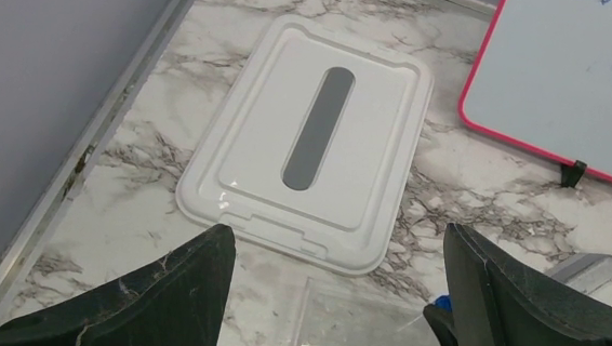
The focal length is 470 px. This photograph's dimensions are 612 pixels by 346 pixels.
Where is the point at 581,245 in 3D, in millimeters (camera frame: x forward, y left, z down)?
(484, -305, 81)

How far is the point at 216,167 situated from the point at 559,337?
442 millimetres

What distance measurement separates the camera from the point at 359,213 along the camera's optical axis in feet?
1.54

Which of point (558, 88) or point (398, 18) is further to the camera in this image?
point (398, 18)

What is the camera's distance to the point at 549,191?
20.23 inches

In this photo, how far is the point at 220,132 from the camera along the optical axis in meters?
0.50

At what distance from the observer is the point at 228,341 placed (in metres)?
0.42

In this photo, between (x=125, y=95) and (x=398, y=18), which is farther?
(x=398, y=18)

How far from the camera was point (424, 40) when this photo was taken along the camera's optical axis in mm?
608

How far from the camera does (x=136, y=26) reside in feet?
1.97

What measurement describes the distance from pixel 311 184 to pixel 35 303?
0.869 feet

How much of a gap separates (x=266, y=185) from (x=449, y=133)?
226 mm

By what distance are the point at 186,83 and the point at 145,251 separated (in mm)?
197

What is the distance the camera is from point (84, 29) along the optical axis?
508mm

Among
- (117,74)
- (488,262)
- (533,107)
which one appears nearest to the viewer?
(488,262)

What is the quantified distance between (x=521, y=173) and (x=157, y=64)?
0.44m

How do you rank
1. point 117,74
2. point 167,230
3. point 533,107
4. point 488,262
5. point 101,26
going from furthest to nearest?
point 117,74, point 101,26, point 533,107, point 167,230, point 488,262

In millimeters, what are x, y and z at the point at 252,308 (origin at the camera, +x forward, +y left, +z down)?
(439, 48, 125)

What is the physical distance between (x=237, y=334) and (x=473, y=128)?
13.27 inches

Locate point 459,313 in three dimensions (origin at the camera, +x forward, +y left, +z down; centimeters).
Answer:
(12.5, -4.2, 3.9)

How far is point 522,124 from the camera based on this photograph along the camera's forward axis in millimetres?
509

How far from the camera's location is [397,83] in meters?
0.55

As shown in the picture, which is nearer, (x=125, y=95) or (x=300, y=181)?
(x=300, y=181)
